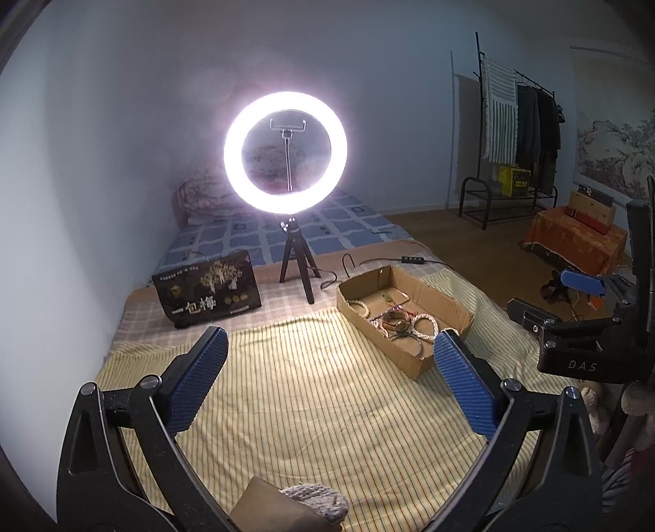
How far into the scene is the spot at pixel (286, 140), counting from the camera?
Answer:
The spot at pixel (286, 140) lies at roughly 47.1 cm from the camera.
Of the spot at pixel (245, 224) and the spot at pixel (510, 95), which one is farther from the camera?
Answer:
Looking at the spot at pixel (510, 95) and the spot at pixel (245, 224), the one further back is the spot at pixel (510, 95).
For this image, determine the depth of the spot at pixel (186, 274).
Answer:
Looking through the camera, the spot at pixel (186, 274) is about 49.2 cm away.
